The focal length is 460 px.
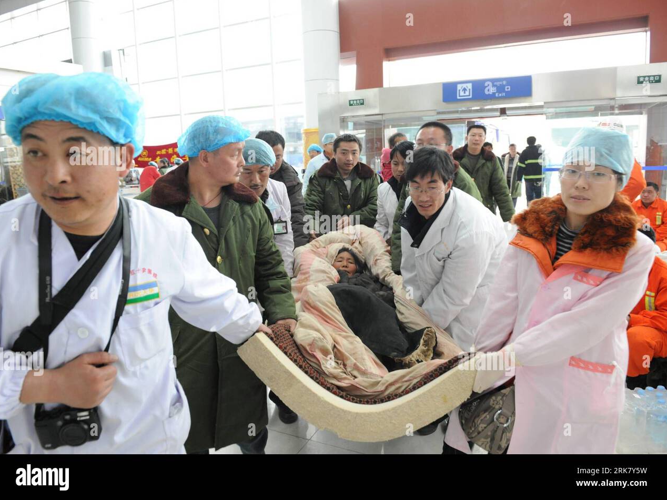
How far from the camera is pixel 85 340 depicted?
0.94m

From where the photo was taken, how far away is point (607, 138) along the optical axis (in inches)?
60.4

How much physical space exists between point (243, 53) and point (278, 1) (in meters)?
1.51

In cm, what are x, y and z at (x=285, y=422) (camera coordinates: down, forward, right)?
(105, 277, -29)

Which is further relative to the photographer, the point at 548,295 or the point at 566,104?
the point at 566,104

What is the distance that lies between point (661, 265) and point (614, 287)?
195 cm

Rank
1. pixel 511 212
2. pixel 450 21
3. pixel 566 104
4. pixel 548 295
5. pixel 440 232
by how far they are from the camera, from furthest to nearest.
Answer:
pixel 450 21 → pixel 566 104 → pixel 511 212 → pixel 440 232 → pixel 548 295

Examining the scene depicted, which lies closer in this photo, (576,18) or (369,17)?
(576,18)

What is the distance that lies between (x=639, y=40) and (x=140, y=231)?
1072cm

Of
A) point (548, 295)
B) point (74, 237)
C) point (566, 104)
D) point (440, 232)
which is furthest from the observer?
point (566, 104)

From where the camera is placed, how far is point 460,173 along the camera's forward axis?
3.16 m

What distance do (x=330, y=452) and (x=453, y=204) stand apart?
58.1 inches

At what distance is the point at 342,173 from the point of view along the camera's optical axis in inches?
163

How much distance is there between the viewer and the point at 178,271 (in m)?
1.12

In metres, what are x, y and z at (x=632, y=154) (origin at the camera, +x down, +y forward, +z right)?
(-0.32, 1.54, 1.00)

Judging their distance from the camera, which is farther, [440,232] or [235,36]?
[235,36]

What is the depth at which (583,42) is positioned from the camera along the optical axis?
9.09 metres

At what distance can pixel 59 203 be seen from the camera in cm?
88

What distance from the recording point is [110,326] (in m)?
0.97

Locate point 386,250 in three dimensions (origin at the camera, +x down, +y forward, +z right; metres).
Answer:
(0.00, 3.58, 0.41)

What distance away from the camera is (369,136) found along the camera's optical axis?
9573mm

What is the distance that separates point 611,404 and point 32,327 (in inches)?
65.4

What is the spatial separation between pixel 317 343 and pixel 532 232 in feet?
3.58
